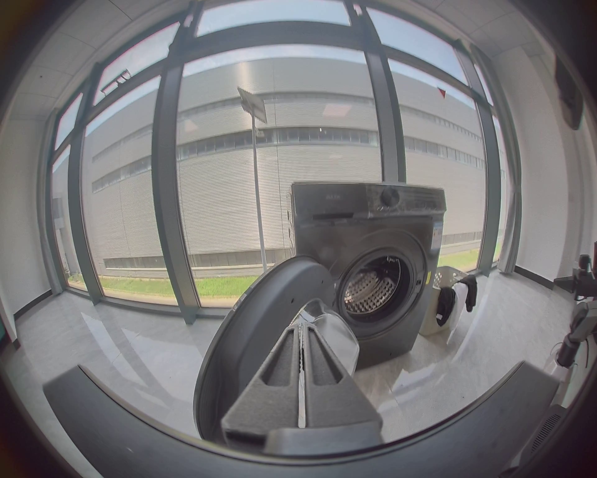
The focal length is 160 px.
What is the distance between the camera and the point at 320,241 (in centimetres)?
45.2

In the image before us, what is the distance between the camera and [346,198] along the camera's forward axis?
0.43 m

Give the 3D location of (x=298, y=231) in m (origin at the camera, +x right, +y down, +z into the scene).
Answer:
(0.002, -0.021, 0.440)

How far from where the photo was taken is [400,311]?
56.2cm

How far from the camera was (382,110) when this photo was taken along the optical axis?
817mm

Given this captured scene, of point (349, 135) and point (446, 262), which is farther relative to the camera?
point (446, 262)

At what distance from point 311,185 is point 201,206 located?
86.3 cm

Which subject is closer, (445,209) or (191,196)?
(445,209)

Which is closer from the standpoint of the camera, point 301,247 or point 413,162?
point 301,247

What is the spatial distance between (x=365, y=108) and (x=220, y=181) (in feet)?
3.61

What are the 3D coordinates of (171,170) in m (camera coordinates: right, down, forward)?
(-0.833, -0.456, 0.843)

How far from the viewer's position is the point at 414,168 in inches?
37.00

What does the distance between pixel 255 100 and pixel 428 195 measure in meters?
1.10

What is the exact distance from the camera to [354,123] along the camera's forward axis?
895mm

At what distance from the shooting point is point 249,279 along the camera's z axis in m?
1.11

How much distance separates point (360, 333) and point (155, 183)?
1331mm

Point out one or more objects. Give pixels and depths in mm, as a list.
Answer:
- door [261,336]: 170 mm

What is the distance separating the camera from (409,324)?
1.919ft
